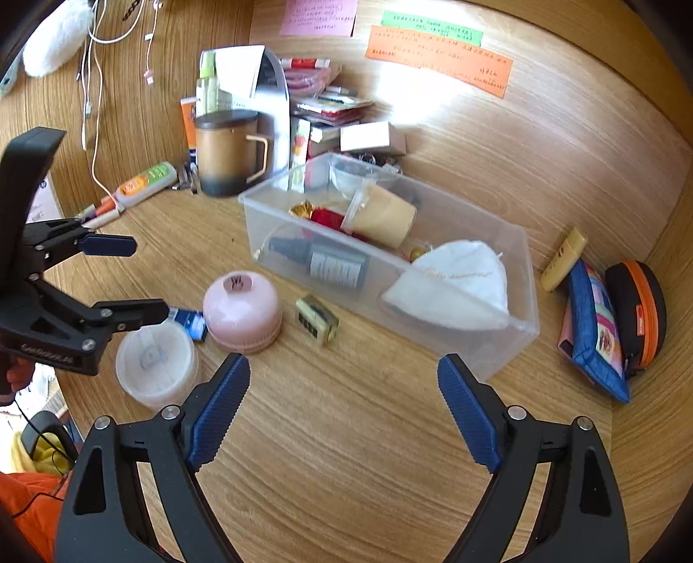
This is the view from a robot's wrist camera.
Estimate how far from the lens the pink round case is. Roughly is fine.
17 cm
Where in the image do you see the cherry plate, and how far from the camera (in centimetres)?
I'd need a view that shows the cherry plate, and this one doesn't.
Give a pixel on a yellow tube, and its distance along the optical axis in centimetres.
(563, 260), 27 cm
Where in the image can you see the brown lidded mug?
(228, 152)
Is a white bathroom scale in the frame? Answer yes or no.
No
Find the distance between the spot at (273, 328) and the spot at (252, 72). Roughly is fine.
28 cm
